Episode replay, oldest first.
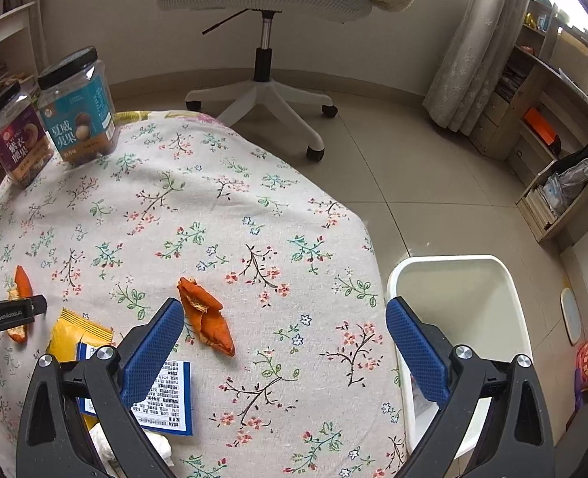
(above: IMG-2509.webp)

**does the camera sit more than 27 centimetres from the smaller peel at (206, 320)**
no

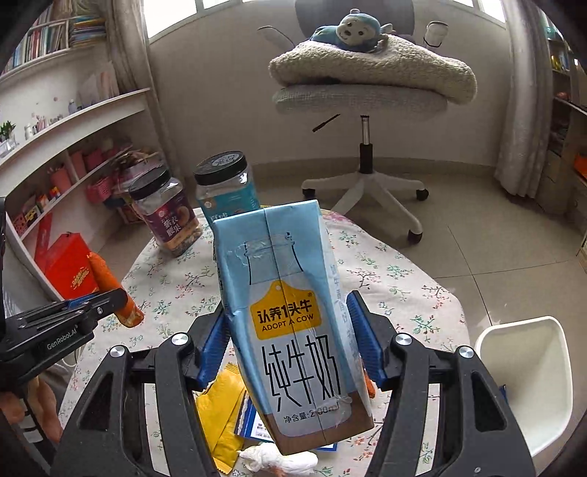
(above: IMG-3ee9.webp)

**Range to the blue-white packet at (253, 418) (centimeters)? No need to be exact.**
17

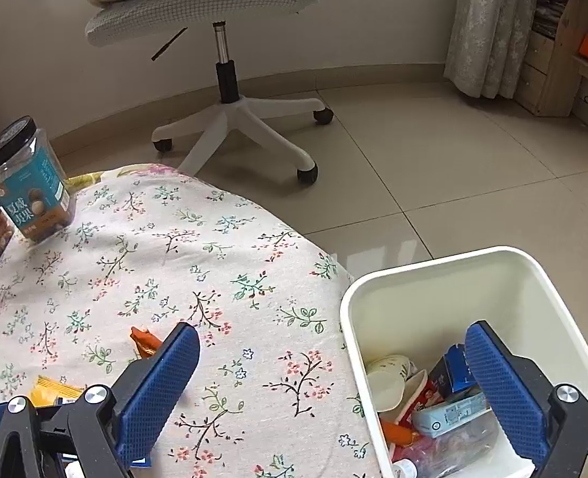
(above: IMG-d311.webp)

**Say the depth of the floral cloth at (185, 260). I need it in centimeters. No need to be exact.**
33

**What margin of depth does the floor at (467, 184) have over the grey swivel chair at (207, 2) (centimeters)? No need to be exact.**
34

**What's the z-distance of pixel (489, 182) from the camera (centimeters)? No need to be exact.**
78

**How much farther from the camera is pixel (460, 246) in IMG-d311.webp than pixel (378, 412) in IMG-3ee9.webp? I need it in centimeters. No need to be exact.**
47

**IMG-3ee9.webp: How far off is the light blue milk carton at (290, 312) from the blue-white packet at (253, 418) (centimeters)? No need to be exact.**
17

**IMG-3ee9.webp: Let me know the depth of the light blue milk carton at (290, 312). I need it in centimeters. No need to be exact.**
9

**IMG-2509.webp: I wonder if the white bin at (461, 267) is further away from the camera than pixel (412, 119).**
no

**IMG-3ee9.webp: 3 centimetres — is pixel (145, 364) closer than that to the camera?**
no

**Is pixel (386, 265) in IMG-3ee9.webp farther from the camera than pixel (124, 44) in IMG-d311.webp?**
no

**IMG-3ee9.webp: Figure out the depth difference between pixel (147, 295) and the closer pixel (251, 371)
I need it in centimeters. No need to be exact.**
27

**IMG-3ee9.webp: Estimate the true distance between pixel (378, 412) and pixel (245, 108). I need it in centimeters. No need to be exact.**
128

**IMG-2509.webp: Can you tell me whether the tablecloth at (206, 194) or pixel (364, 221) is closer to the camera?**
tablecloth at (206, 194)

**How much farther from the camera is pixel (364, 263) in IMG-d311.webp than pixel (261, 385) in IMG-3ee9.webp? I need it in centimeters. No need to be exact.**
56

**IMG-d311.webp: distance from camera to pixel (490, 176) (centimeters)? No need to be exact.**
79

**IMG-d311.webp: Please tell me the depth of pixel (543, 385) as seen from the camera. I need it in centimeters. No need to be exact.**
6

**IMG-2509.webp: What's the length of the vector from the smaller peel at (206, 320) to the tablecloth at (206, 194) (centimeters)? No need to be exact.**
13

